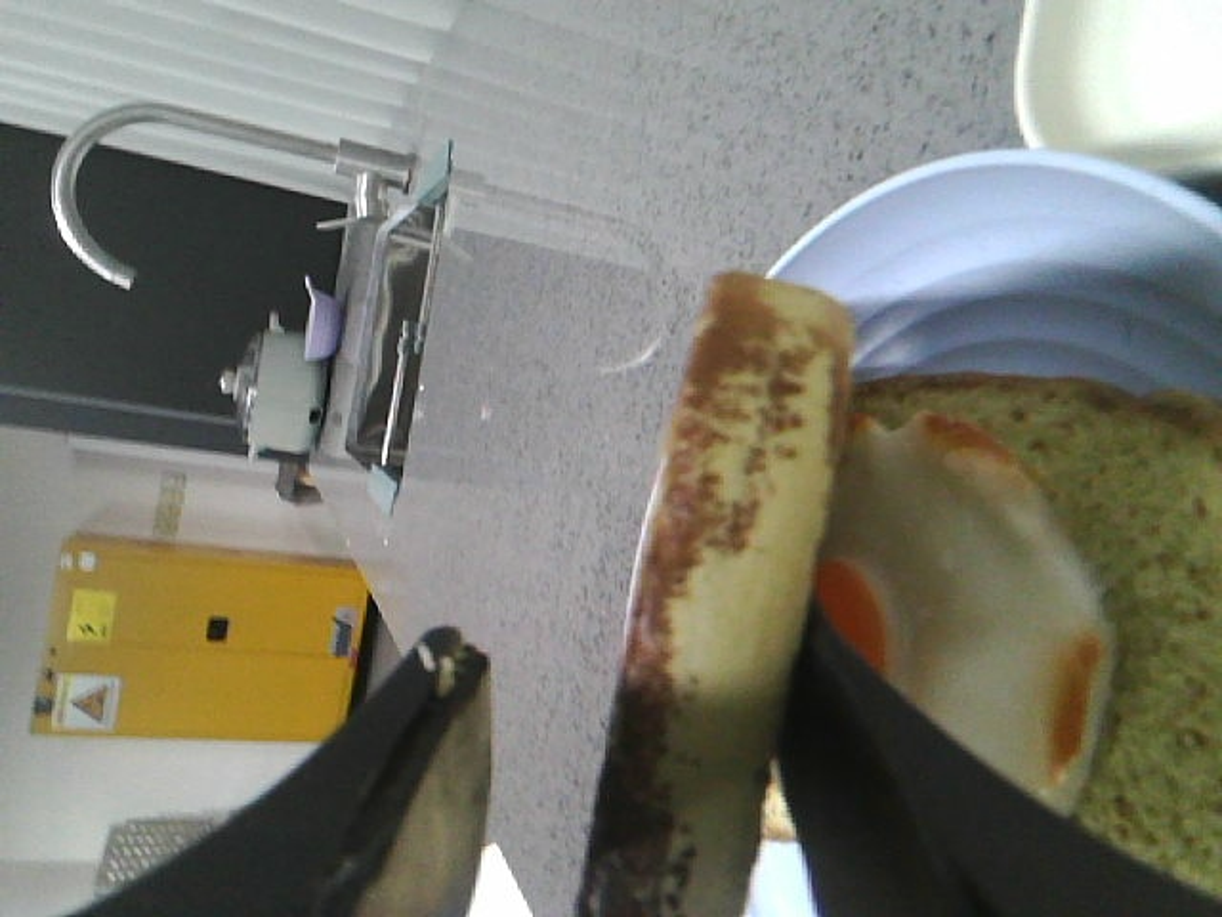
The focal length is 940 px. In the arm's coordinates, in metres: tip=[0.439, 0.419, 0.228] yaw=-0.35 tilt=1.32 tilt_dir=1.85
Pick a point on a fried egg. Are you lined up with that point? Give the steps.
Fried egg: at (955, 593)
Going straight down, the gripper lands at: (1048, 740)
Offset right in the image ≈ -0.010 m
Offset up in the image ≈ 0.026 m
Image right, in the arm's axes = (cos(yaw), sin(yaw)) = (cos(-0.35), sin(-0.35)) = (0.939, -0.343)
Image up, in the arm's axes = (-sin(yaw), cos(yaw)) = (0.343, 0.939)
Move = offset right × image right + offset up × image up = -0.010 × (0.939, -0.343) + 0.026 × (0.343, 0.939) = (0.000, 0.028) m
Goal = tip + move = (0.439, 0.419) + (0.000, 0.028) = (0.439, 0.447) m
Length of the move = √(0.000² + 0.028²) = 0.028 m
Lined up (within 0.02 m)? 0.028 ≥ 0.02, so no
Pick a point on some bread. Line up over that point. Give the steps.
Bread: at (736, 572)
Going straight down, the gripper lands at: (1048, 740)
Offset right in the image ≈ 0.031 m (measured in the arm's xy plane; from this camera angle, the point appears left of the landing spot)
Offset up in the image ≈ 0.004 m
Image right, in the arm's axes = (cos(yaw), sin(yaw)) = (cos(-0.35), sin(-0.35)) = (0.939, -0.343)
Image up, in the arm's axes = (-sin(yaw), cos(yaw)) = (0.343, 0.939)
Move = offset right × image right + offset up × image up = 0.031 × (0.939, -0.343) + 0.004 × (0.343, 0.939) = (0.030, -0.007) m
Goal = tip + move = (0.439, 0.419) + (0.030, -0.007) = (0.469, 0.412) m
Length of the move = √(0.030² + (-0.007)²) = 0.031 m
Already lined up (within 0.02 m)? 0.031 ≥ 0.02, so no
